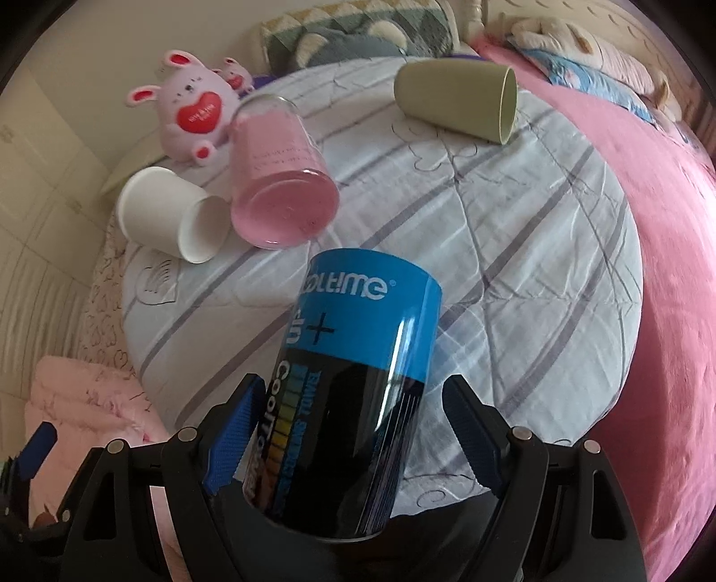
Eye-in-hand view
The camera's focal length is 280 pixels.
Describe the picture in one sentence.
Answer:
A gripper is over a blue and black cooling towel container lying on a round table with a light striped cover, with a few cups and a pink rabbit figure further back and pink bedding to the right.
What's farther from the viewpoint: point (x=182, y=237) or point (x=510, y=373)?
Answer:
It would be point (x=182, y=237).
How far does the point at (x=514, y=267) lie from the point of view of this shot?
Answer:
14.9 centimetres or so.
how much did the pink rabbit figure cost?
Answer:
Can't tell its price from a photo.
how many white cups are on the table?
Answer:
There's one white cup.
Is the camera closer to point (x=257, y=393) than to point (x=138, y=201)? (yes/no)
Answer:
Yes.
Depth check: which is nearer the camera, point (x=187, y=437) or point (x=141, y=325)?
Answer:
Point (x=187, y=437) is the nearer one.
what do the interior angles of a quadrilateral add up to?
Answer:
360 degrees
